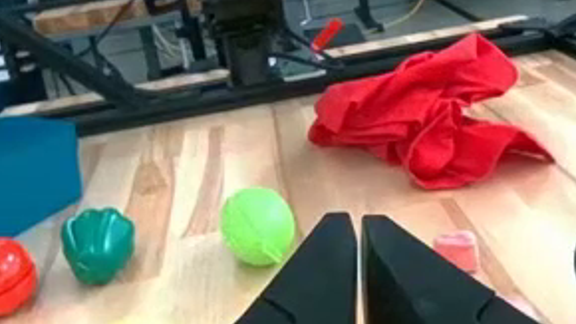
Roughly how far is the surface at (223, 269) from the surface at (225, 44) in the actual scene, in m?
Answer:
0.355 m
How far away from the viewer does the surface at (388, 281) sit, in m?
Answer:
0.085 m
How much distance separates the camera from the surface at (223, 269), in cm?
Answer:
45.0 cm
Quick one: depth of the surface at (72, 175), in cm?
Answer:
58.7 cm
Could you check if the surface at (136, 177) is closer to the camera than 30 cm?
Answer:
nope
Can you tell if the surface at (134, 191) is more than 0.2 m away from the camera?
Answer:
yep
